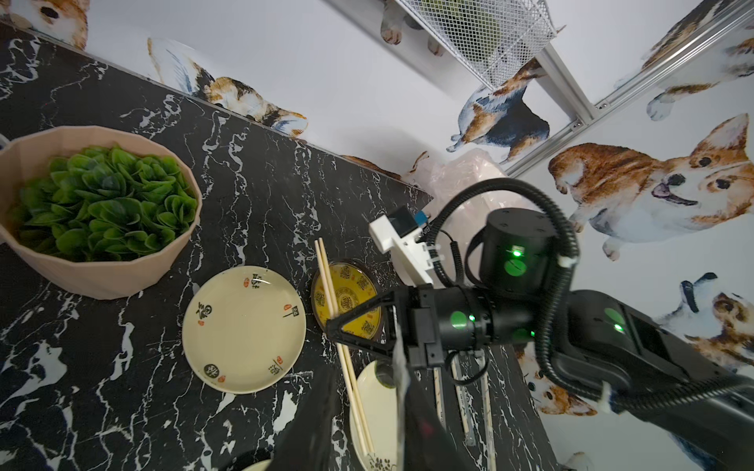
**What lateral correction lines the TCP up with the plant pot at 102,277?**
Looks like 223 millimeters left.

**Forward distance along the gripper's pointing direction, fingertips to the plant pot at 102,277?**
117 millimeters or so.

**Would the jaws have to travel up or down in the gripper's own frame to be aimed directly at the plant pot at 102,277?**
Go down.

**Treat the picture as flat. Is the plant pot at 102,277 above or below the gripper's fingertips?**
In the picture, the plant pot at 102,277 is above the gripper's fingertips.

